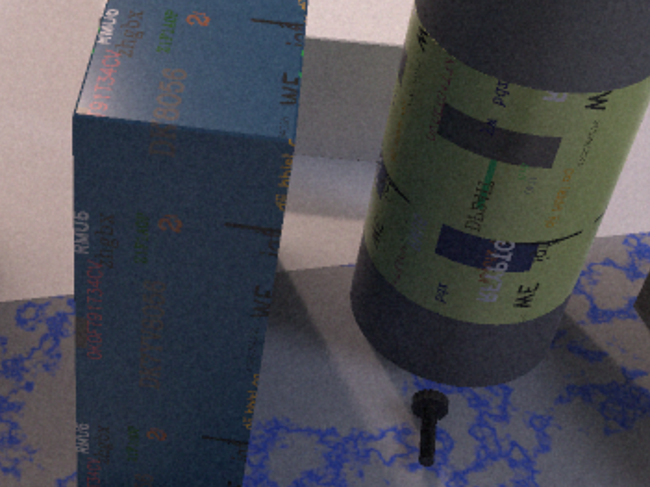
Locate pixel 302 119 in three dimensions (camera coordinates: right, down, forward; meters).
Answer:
(-0.011, -0.060, 0.596)

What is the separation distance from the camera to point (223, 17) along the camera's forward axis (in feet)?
1.139

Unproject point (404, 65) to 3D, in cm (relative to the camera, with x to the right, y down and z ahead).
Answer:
(2.8, -6.5, 45.3)

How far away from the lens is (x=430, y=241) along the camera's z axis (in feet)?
1.553

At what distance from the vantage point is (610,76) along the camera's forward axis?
0.412m

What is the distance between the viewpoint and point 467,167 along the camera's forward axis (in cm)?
44.3

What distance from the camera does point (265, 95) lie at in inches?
12.79

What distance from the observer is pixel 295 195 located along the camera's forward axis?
0.592 m

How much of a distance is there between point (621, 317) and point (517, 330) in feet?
0.266

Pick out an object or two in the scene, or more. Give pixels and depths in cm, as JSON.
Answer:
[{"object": "bolt", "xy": [430, 413], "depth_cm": 49.8}]

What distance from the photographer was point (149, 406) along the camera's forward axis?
0.395m

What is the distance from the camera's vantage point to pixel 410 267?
488mm
